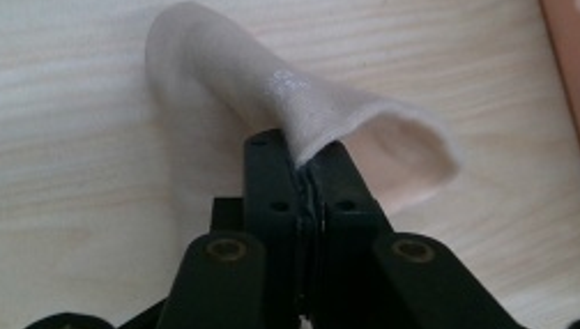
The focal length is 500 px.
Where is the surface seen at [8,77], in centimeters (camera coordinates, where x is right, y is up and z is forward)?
(-9.4, 2.9, 15.7)

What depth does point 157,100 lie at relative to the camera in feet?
0.552

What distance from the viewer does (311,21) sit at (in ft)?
0.614

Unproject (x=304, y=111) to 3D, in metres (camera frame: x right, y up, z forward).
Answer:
(0.003, 0.012, 0.112)

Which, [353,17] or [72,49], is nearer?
[72,49]

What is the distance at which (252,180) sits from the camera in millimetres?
93

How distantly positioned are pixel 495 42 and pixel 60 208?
6.98 inches

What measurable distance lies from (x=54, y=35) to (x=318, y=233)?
12.7 cm

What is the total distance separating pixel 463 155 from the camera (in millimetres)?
196

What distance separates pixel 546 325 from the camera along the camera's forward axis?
0.202 meters

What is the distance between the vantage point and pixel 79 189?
6.30 inches

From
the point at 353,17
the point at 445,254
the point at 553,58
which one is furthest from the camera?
the point at 553,58

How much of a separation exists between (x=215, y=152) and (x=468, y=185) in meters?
0.100

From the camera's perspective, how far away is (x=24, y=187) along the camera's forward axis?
155mm

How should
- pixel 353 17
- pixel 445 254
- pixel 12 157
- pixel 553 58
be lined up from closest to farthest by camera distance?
pixel 445 254, pixel 12 157, pixel 353 17, pixel 553 58

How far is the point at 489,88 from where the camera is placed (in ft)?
0.671

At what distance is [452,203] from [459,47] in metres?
0.062

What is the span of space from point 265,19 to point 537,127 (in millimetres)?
118

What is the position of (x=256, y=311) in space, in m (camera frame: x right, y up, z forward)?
(-0.004, -0.018, 0.062)

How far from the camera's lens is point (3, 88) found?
0.513ft

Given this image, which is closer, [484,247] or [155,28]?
[155,28]

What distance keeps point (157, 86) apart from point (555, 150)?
0.159 meters

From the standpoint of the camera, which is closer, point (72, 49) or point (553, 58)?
point (72, 49)
